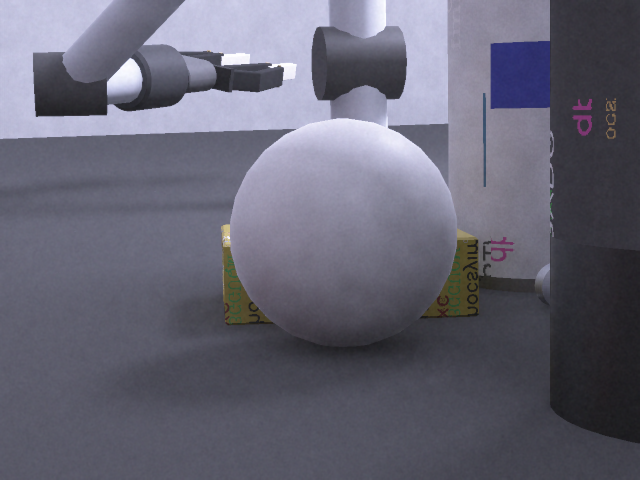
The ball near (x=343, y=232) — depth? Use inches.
12
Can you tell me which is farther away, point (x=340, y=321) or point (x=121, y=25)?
point (x=121, y=25)
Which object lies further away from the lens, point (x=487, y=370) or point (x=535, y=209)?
point (x=535, y=209)
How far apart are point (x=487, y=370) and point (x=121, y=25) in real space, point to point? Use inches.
28
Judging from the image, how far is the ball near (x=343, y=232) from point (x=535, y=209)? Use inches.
5
